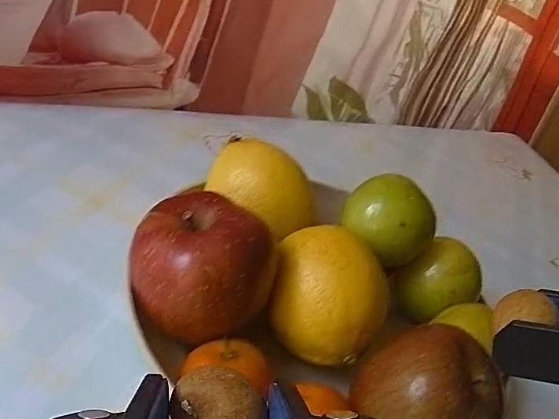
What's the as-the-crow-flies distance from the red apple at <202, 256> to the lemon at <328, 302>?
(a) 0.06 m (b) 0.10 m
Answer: (a)
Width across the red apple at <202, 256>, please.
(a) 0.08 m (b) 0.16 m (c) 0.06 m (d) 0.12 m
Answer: (c)
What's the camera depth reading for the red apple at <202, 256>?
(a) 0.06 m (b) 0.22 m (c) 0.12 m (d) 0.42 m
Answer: (b)
